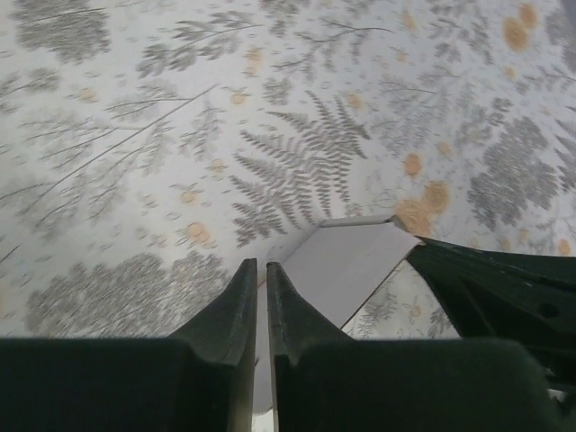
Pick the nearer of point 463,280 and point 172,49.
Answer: point 463,280
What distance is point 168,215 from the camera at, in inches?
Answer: 10.6
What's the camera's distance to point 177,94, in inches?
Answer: 11.1
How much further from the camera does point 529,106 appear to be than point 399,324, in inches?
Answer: 4.5
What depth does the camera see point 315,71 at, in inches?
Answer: 13.2
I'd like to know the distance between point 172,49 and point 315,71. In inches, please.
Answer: 4.8
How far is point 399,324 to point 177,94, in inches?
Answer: 10.3
